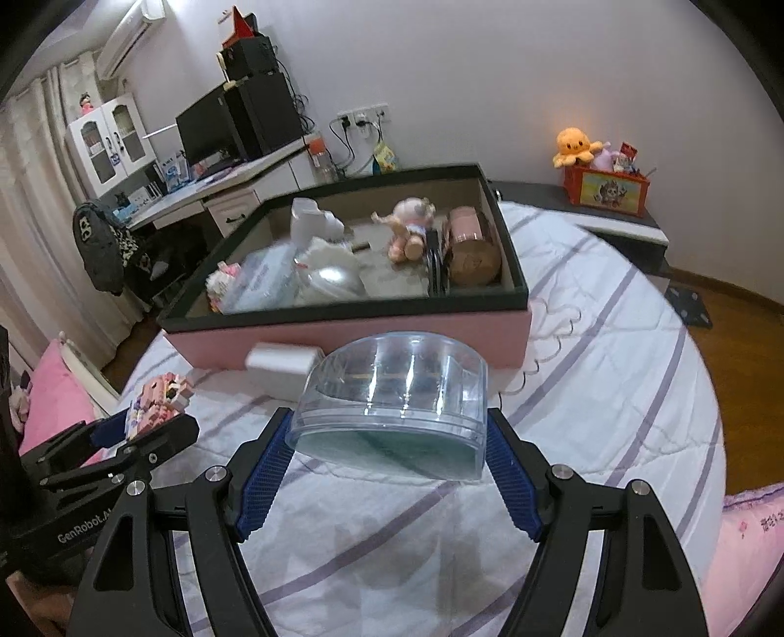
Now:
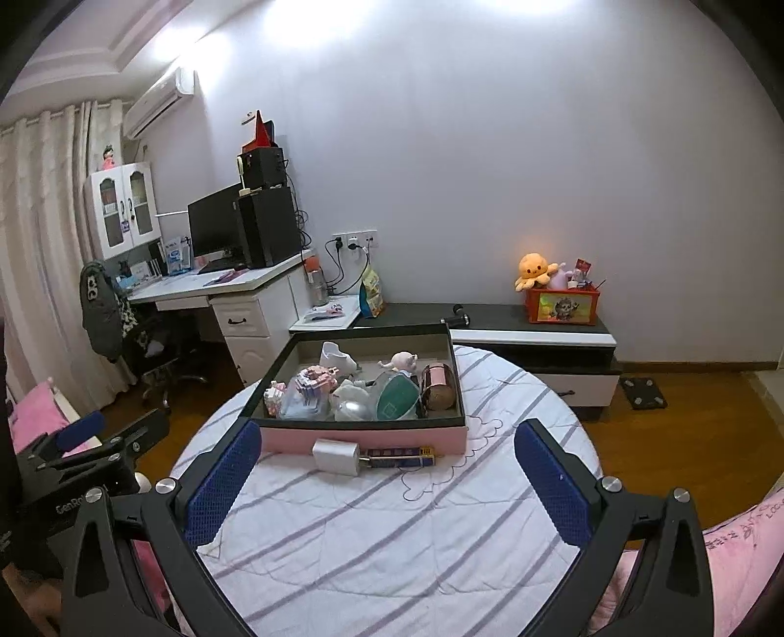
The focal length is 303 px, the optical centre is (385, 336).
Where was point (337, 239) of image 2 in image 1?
[343, 118]
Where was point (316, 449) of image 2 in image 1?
[252, 362]
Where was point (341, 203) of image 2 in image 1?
[343, 80]
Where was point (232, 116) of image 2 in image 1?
[208, 23]
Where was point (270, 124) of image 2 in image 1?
[251, 16]
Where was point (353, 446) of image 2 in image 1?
[311, 354]
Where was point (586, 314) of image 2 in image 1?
[635, 204]
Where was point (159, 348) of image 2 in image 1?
[163, 267]
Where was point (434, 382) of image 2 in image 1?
[462, 236]
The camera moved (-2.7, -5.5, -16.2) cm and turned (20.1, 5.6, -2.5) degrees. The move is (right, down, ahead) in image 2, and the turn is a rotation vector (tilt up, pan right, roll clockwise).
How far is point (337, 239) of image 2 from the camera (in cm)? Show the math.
In image 1: (343, 118)
Lens distortion: too large to triangulate
Estimated depth ≈ 150.9 cm
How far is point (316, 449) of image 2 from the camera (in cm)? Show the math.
In image 1: (252, 362)
Lens distortion: too large to triangulate
Estimated depth ≈ 31.8 cm
